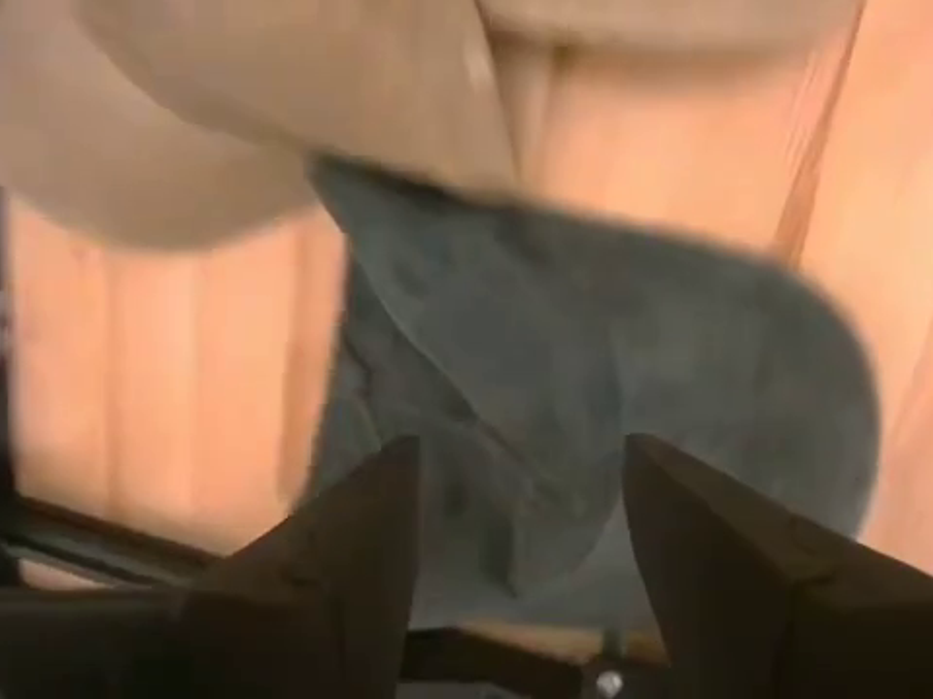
What's the sideways direction that gets the gripper in line with the beige hat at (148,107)?
Answer:
left
The brim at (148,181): move left or right to align with the gripper?
Answer:
right
fingertips past the beige hat after moving the gripper 0.1 m forward?
Answer:
No.
